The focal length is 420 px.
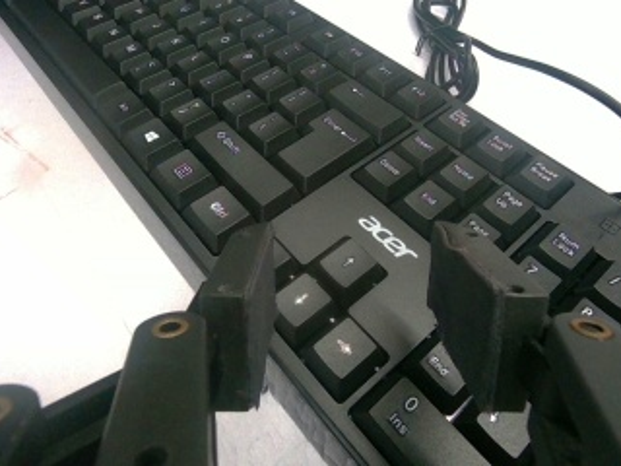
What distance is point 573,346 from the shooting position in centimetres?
6.1

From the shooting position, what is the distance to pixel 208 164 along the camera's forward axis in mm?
160

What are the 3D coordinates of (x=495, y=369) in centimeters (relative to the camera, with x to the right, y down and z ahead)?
(3.2, 2.3, 7.2)

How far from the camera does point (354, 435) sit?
0.11m

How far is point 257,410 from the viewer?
0.408 ft

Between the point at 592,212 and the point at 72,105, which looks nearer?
the point at 592,212

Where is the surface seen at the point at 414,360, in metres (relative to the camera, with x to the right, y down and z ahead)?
(0.029, 0.036, 0.119)

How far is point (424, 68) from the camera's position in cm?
22.7

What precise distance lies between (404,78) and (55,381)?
0.568 ft

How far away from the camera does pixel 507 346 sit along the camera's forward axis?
0.07m

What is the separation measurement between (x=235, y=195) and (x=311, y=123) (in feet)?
0.14

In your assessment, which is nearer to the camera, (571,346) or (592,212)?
(571,346)

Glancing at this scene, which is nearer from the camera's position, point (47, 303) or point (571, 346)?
point (571, 346)

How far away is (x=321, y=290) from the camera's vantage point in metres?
0.13

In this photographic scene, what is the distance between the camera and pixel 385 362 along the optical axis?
0.12 m

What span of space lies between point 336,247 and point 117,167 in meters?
0.10

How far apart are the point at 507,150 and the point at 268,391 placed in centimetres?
12.1

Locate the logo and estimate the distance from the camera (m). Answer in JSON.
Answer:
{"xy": [387, 237], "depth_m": 0.141}

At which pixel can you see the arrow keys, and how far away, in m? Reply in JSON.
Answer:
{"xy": [344, 348], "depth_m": 0.117}
